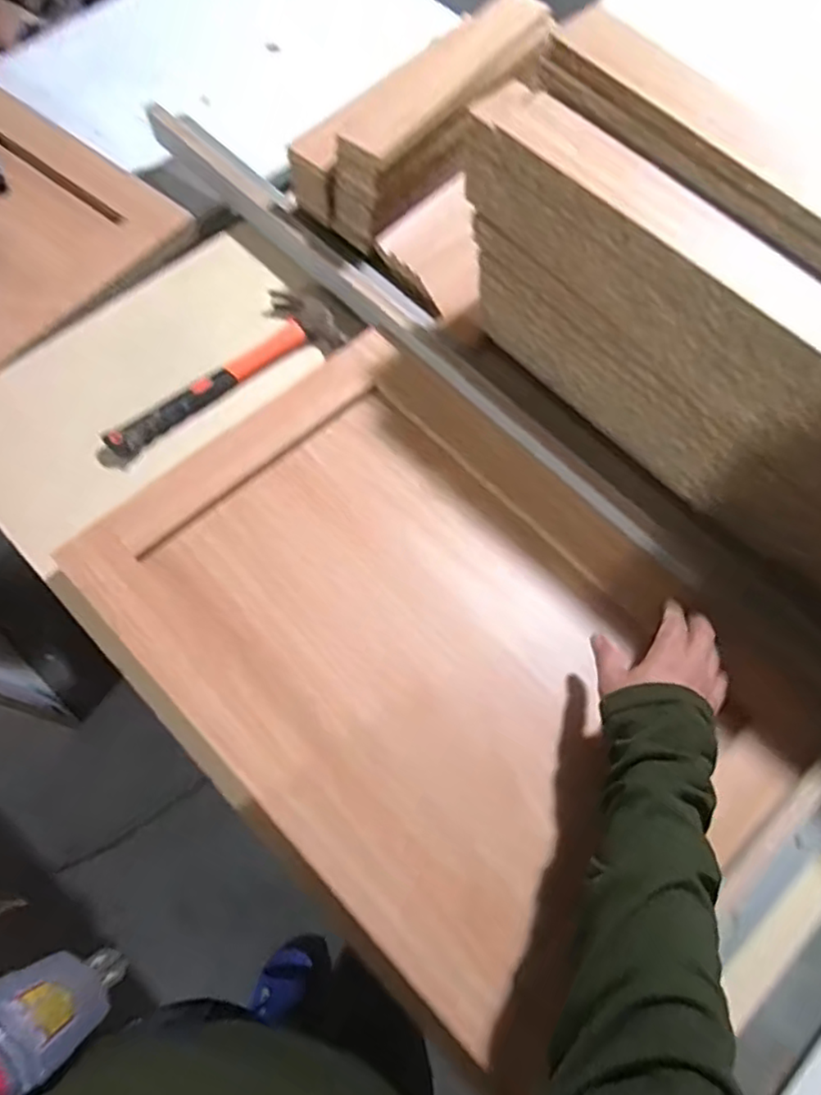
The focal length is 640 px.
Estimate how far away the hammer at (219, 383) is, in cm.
66.9
